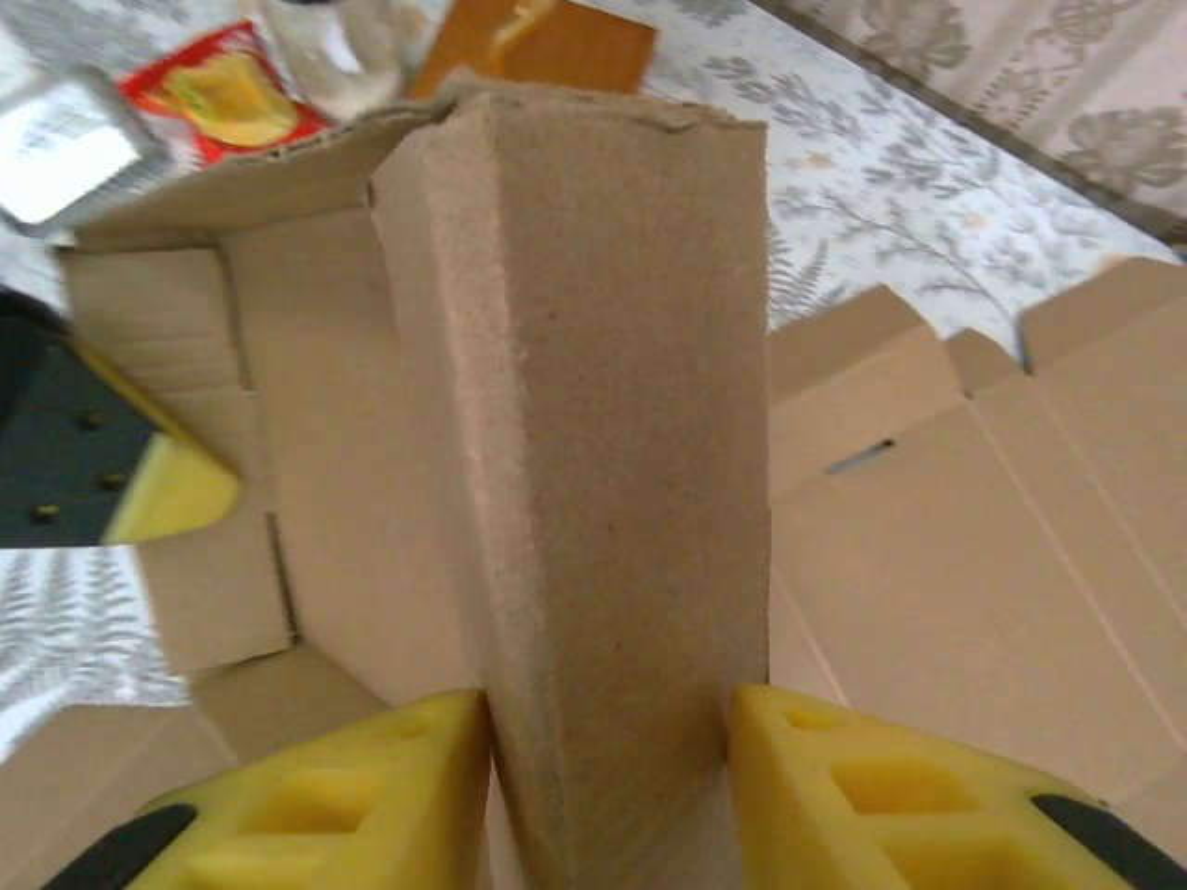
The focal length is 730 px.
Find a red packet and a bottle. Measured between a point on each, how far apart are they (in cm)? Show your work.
Red packet: at (216, 84), depth ≈ 37.5 cm
Bottle: at (344, 47), depth ≈ 35.9 cm
Gap across the image ≈ 7.4 cm
Depth gap = 37.5 − 35.9 = 1.6 cm
Total distance = √(gap across the image² + depth gap²) = √(7.4² + 1.6²) = 7.6 cm
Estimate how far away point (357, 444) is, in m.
0.19
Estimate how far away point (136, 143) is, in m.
0.18
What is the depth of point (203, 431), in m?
0.22
